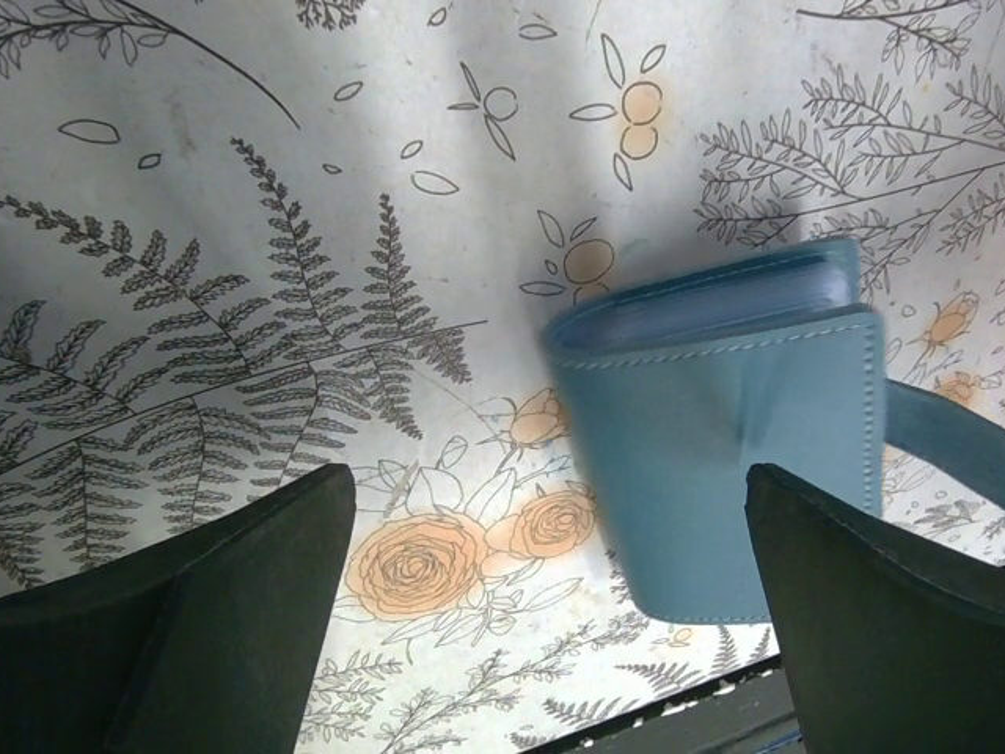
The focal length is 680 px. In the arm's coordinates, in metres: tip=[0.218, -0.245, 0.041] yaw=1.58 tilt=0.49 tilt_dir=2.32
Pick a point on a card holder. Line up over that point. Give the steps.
Card holder: pixel (718, 365)
Spot straight below the gripper: (510, 400)
Error right in the picture ≈ 0.030 m
Error up in the picture ≈ 0.028 m
Picture right, in the arm's axes = (cos(yaw), sin(yaw)) = (cos(1.58), sin(1.58)) = (-0.009, 1.000)
Picture up, in the arm's axes = (-sin(yaw), cos(yaw)) = (-1.000, -0.009)
Move = error right · picture right + error up · picture up = 0.030 · (-0.009, 1.000) + 0.028 · (-1.000, -0.009) = (-0.028, 0.030) m
New position = tip + move = (0.218, -0.245) + (-0.028, 0.030) = (0.190, -0.215) m
Distance to move = √((-0.028)² + 0.030²) = 0.041 m
Lined up before moving (within 0.02 m)? 0.041 ≥ 0.02, so no
